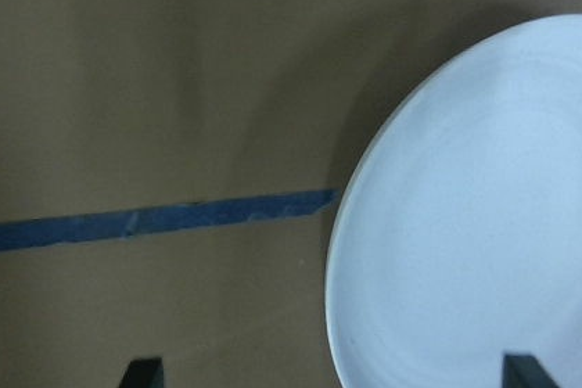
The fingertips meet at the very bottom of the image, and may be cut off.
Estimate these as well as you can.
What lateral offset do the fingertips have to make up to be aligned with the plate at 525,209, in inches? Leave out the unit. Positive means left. -3.9
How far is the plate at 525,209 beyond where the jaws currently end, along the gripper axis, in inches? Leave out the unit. 5.3
